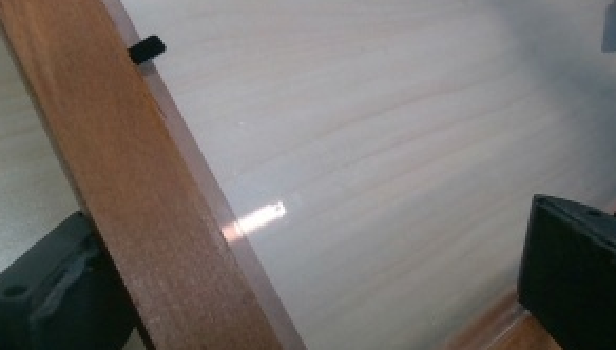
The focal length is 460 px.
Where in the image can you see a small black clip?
[148, 49]

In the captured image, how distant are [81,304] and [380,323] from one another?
9.3cm

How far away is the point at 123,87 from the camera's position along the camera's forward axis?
8.0 centimetres

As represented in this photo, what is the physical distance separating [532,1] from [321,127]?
0.619 feet

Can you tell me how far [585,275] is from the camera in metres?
0.08

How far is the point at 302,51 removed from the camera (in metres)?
0.17

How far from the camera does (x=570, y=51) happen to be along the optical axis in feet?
0.88

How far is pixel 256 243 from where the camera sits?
4.92 inches

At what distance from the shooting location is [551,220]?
0.09 metres

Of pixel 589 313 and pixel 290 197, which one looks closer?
pixel 589 313

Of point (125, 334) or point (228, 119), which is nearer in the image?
point (125, 334)

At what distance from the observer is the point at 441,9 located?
8.94 inches

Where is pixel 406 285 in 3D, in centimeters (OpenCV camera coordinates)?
(3.1, 3.5, 14.7)

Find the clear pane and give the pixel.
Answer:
[387, 135]

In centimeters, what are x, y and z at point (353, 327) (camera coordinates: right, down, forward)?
(1.3, 4.4, 13.2)

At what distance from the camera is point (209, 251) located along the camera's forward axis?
74 millimetres

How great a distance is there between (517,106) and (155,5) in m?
0.17

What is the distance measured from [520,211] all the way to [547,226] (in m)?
0.10

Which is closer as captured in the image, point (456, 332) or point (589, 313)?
point (589, 313)
